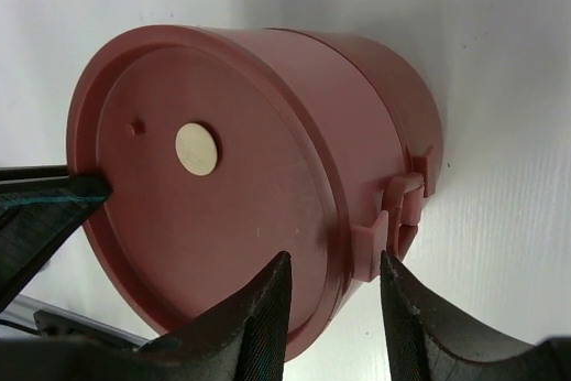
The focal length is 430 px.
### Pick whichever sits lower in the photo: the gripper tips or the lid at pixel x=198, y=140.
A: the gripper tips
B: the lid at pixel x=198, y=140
A

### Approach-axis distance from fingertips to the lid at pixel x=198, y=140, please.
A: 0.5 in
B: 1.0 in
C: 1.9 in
C

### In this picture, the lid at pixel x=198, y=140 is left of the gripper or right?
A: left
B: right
A

